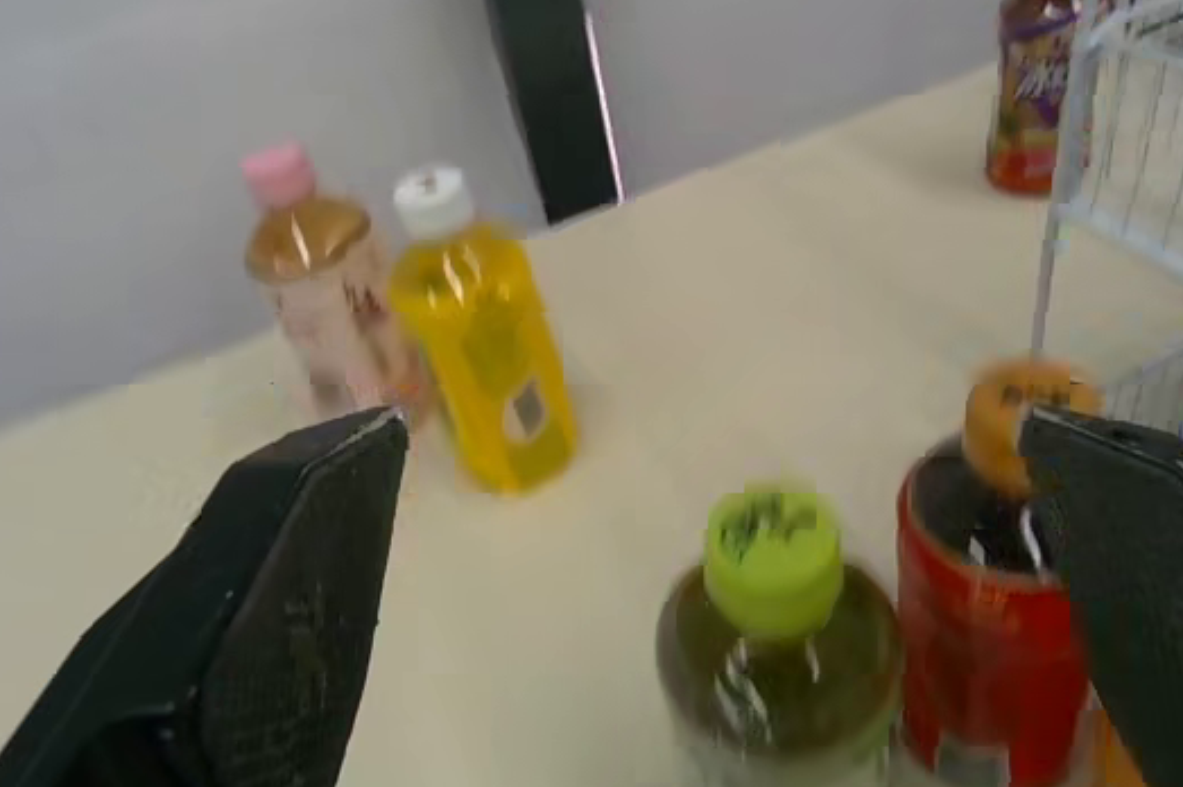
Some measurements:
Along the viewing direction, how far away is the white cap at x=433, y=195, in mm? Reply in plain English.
The camera sees the white cap at x=433, y=195 at a depth of 354 millimeters.

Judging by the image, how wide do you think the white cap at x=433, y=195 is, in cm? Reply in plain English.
The white cap at x=433, y=195 measures 2.9 centimeters across.

